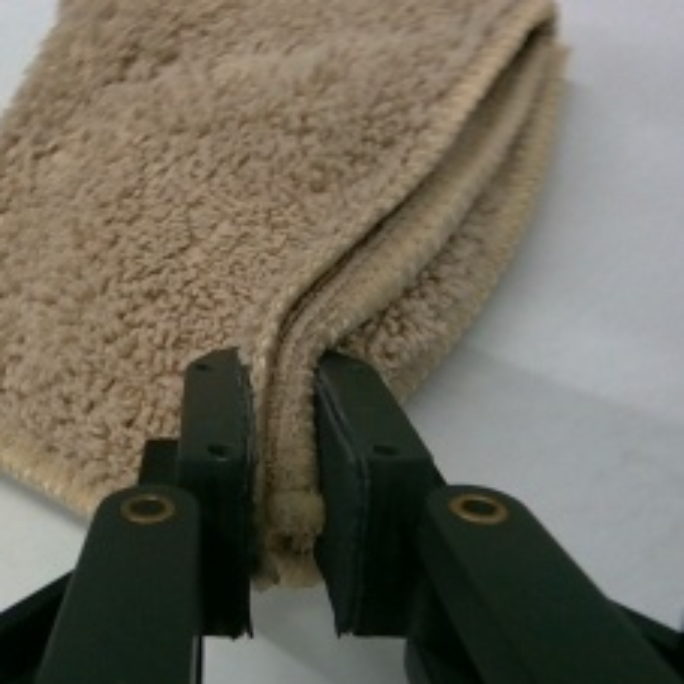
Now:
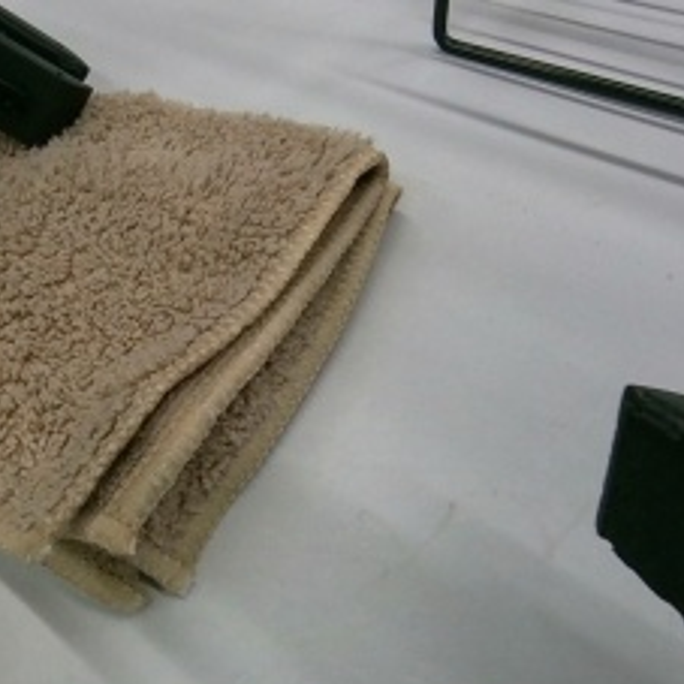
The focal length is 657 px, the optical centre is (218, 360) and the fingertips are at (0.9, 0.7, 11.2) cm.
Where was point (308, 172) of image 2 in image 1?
[457, 31]
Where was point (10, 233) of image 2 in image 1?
[108, 198]
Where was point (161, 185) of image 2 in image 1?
[262, 95]
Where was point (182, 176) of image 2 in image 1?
[285, 75]
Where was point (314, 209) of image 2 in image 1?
[475, 64]
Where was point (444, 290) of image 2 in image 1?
[659, 153]
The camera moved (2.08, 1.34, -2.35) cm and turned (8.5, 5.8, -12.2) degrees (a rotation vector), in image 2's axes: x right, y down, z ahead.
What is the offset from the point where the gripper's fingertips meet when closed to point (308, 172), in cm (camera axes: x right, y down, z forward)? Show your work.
Match in image 1: (457, 31)
Lens distortion: small
With the camera's turn undone = (457, 31) rotated by (-8.5, -5.8, 12.2) degrees = (422, 198)
Parallax in x = 422 − 308 = 114 px
Pixels from centre = 422 − 218 = 204 px
Depth = (focal length × move right − pixels from centre × move ahead) / parallax = (657 × 2.08 − 204 × (-2.35)) / 114 = (1366.56 − (-479.4)) / 114 = 1845.96 / 114 = 16.2 cm
Right of the camera = (x − centre x) × depth / focal length = (308 − 218) × 16.2 / 657 = 2.2 cm
Down from the camera = (y − centre y) × depth / focal length = (172 − 360) × 16.2 / 657 = -4.6 cm
From the fingertips = (right, down, depth) − fingertips = (2.2, -4.6, 16.2) − (0.9, 0.7, 11.2) = (1.3, -5.3, 5.0) cm
If I closed now, would that point be between the fingertips? no
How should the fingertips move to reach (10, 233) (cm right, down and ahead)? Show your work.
Match in image 1: (108, 198)
Lens distortion: small
With the camera's turn undone = (108, 198) rotated by (-8.5, -5.8, 12.2) degrees = (69, 269)
Parallax in x = 69 − 10 = 59 px
Pixels from centre = 69 − 218 = -149 px
Depth = (focal length × move right − pixels from centre × move ahead) / parallax = (657 × 2.08 − (-149) × (-2.35)) / 59 = (1366.56 − 350.15) / 59 = 1016.41 / 59 = 17.2 cm
Right of the camera = (x − centre x) × depth / focal length = (10 − 218) × 17.2 / 657 = -5.4 cm
Down from the camera = (y − centre y) × depth / focal length = (233 − 360) × 17.2 / 657 = -3.3 cm
From the fingertips = (right, down, depth) − fingertips = (-5.4, -3.3, 17.2) − (0.9, 0.7, 11.2) = (-6.3, -4.0, 6.0) cm
If I closed now, would that point be between the fingertips? no
